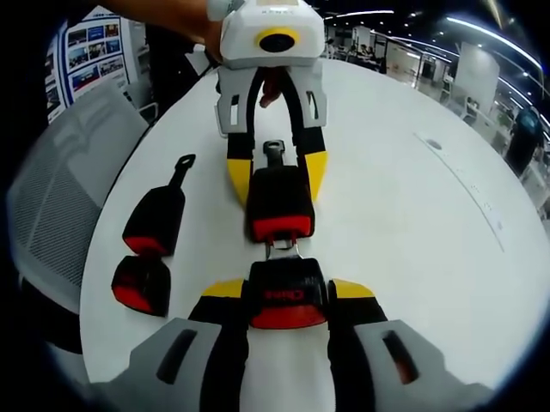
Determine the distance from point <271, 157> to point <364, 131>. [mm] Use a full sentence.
Going straight from point <271, 157> to point <364, 131> covers 182 millimeters.

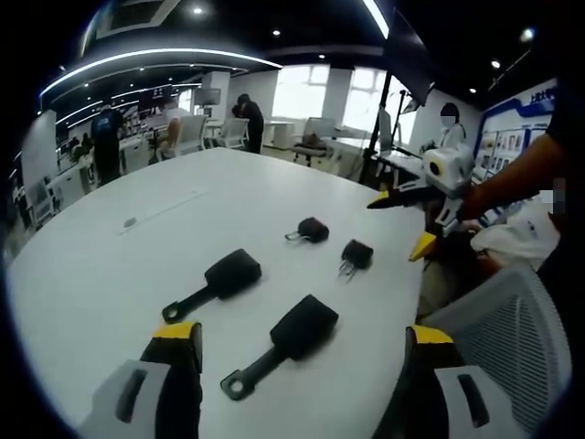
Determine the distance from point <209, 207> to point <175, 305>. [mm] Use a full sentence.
Going straight from point <209, 207> to point <175, 305> covers 291 millimeters.

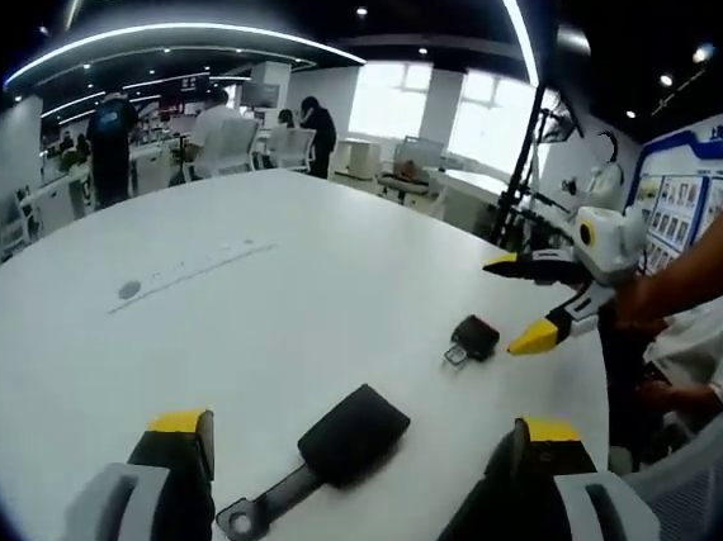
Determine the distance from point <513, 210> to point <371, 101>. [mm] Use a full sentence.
Going straight from point <513, 210> to point <371, 101> covers 5195 millimeters.

